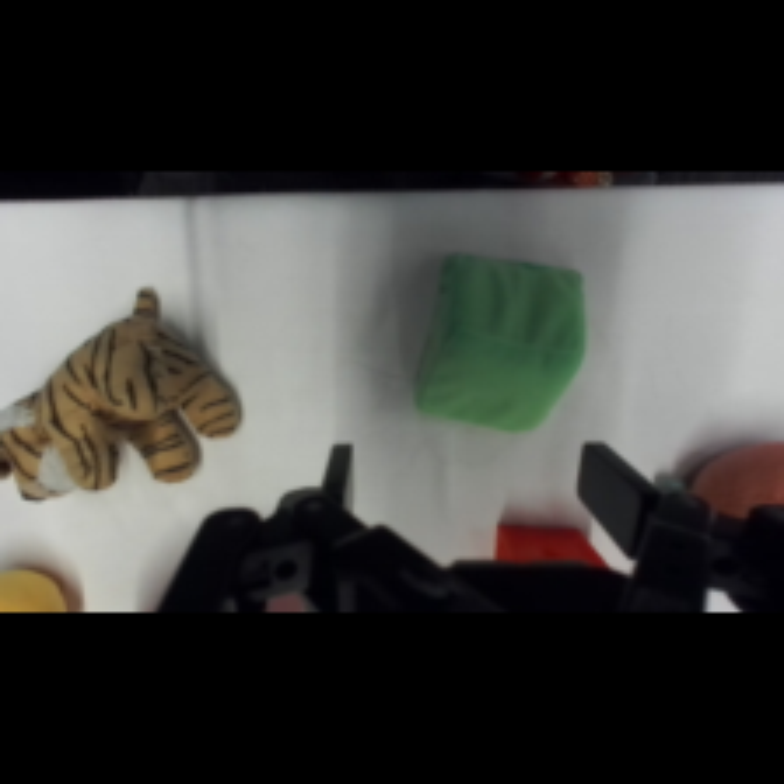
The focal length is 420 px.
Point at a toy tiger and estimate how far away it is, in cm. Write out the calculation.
Pixel: (120, 411)
Opposite edges: (30, 500), (196, 355)
Size in pixels = √((196 − 30)² + (500 − 355)²) = 220 px
Physical size ≈ 12.1 cm
Depth = focal length × physical size / size in pixels = 420 × 12.1 / 220 = 23.1 cm
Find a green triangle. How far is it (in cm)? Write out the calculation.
Pixel: (502, 341)
Opposite edges: (488, 423), (519, 265)
Size in pixels = √((519 − 488)² + (423 − 265)²) = 161 px
Physical size ≈ 9.1 cm
Depth = focal length × physical size / size in pixels = 420 × 9.1 / 161 = 23.7 cm
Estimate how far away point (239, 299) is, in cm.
26.0
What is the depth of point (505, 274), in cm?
23.0
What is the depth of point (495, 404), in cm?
24.3
